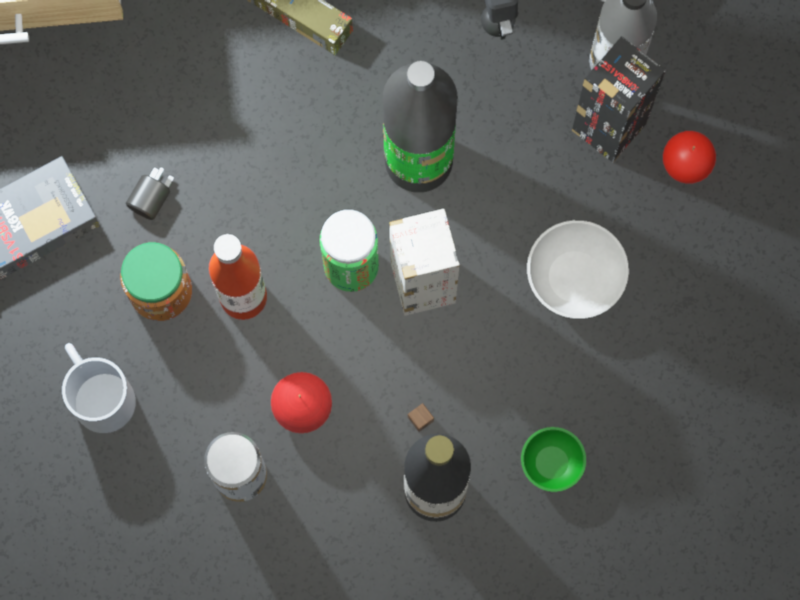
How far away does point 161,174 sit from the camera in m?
2.491

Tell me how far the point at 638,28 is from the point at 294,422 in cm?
63.5

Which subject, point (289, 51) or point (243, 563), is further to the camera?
point (289, 51)

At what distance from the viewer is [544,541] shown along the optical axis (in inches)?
94.46

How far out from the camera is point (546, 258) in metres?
2.475

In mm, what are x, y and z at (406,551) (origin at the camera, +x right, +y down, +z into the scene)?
(8, 307, 2397)

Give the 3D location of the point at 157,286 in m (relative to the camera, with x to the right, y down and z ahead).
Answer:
(-0.294, -0.016, 2.378)

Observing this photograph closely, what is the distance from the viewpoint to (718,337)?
246.1cm

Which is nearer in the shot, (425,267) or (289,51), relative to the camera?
(425,267)

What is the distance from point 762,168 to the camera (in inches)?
99.04

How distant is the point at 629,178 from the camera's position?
2.513 metres

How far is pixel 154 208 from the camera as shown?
247.6 cm

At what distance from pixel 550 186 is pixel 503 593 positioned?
52.2 centimetres

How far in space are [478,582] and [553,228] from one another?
17.67 inches

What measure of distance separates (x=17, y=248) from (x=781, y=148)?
0.980 metres

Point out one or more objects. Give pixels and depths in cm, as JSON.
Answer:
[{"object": "box", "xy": [617, 99], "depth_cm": 233.4}]

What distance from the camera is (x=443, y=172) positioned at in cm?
246.7

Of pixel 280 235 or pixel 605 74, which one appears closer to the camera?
pixel 605 74
